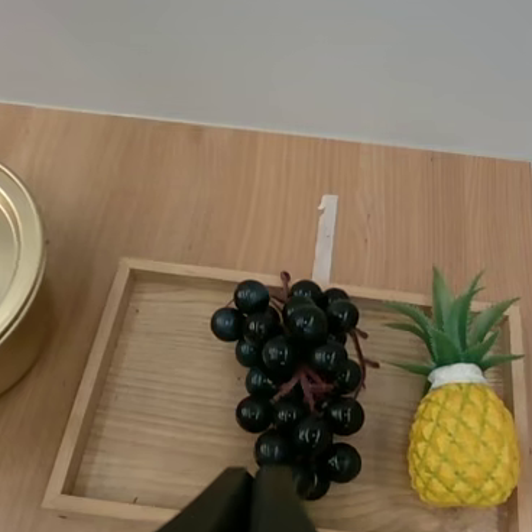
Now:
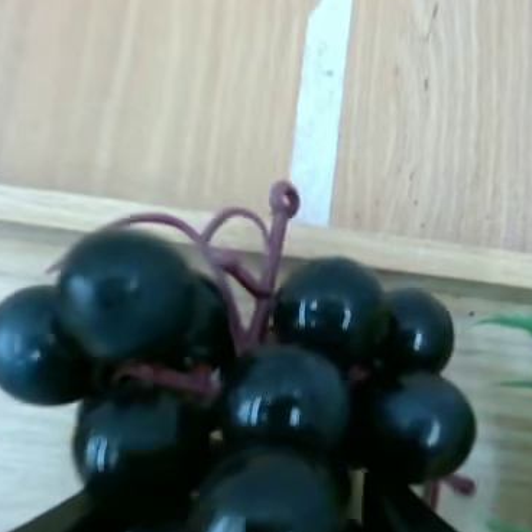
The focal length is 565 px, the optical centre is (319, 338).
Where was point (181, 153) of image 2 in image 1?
[270, 264]
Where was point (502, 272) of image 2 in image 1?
[391, 297]
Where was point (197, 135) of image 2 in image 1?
[276, 257]
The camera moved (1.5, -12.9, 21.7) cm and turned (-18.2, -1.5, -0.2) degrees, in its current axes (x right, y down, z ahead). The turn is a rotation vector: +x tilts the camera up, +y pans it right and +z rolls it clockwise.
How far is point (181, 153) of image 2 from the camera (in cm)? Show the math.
Same point in image 1: (270, 264)
Lens distortion: small
Corrected for the turn = (270, 264) rotated by (18.2, 1.5, 0.2) degrees = (281, 67)
Disparity in x = 281 - 181 = 100 px
Pixels from centre = 281 - 319 = -38 px
Depth = (focal length × move right - pixels from centre × move ahead) / disparity = (565 × 1.5 - (-38) × 21.7) / 100 = (847.5 - (-824.6)) / 100 = 1672.1 / 100 = 16.7 cm
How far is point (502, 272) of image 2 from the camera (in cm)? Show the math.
Same point in image 1: (391, 297)
Lens distortion: small
Corrected for the turn = (391, 297) rotated by (18.2, 1.5, 0.2) degrees = (413, 105)
Disparity in y = 105 - 272 = -167 px
Pixels from centre = 105 - 338 = -233 px
Depth = (focal length × move down - pixels from centre × move ahead) / disparity = (565 × (-12.9) - (-233) × 21.7) / (-167) = (-7288.5 - (-5056.1)) / (-167) = -2232.4 / (-167) = 13.4 cm
